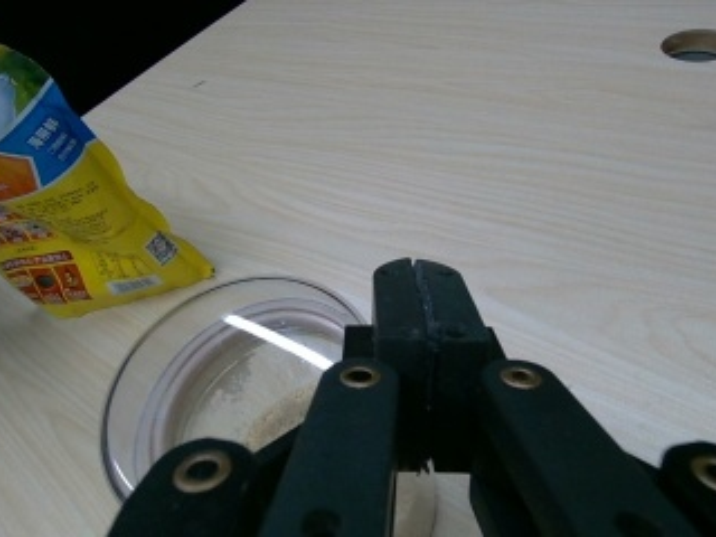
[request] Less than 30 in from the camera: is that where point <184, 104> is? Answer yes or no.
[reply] yes
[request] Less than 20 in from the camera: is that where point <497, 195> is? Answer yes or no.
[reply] yes
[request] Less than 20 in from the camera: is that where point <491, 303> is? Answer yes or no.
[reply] yes
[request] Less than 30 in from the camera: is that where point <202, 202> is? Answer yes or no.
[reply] yes
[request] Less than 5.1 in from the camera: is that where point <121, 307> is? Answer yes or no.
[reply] no
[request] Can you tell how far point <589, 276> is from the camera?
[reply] Point <589, 276> sits about 25.0 cm away.
